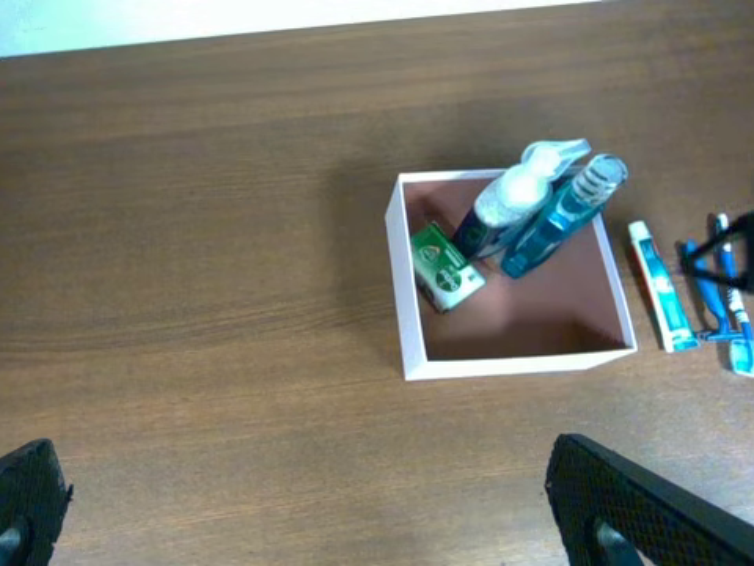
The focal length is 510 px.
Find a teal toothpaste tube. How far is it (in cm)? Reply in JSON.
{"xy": [679, 338], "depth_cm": 53.8}
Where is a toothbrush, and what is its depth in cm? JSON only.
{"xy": [745, 348], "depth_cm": 53.3}
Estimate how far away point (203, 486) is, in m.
0.496
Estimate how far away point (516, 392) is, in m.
0.528
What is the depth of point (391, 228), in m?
0.549
